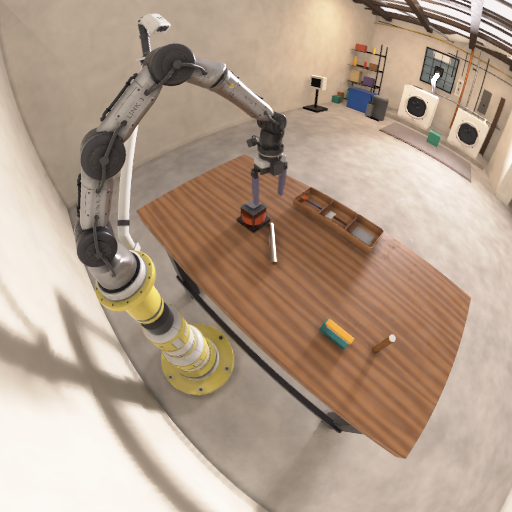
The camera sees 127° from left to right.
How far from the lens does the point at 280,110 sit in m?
3.756

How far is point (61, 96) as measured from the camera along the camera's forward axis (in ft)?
4.355

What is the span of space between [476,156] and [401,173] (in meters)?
3.463

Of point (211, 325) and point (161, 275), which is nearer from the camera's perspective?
point (211, 325)

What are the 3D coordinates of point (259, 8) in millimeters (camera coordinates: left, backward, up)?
(-51, -1983, 3620)

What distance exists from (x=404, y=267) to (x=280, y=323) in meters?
0.504

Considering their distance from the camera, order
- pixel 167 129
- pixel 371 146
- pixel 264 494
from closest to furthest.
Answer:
pixel 264 494, pixel 167 129, pixel 371 146

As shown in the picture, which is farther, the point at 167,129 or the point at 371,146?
the point at 371,146

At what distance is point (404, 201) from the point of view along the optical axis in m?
2.127

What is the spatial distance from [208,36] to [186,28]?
34.6cm

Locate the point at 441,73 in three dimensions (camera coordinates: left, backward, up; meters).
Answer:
(-4.870, -3.268, 4.792)

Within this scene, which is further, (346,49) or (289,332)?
(346,49)

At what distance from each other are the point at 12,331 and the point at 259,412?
1134mm

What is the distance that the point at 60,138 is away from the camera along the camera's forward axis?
5.245 ft

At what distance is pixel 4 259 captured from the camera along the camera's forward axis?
42.4cm

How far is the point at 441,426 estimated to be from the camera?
0.826 m

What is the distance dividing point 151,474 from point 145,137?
3.102 m

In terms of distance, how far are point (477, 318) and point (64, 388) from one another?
2.525 meters

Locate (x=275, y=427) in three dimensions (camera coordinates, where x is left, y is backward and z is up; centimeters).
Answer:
(-10.1, -97.0, -89.1)

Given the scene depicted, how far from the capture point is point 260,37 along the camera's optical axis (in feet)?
7.868

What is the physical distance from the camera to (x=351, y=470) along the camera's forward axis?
77.5 centimetres

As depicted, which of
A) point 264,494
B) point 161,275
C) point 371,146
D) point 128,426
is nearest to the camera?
point 128,426

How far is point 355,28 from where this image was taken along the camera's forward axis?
3.319 m
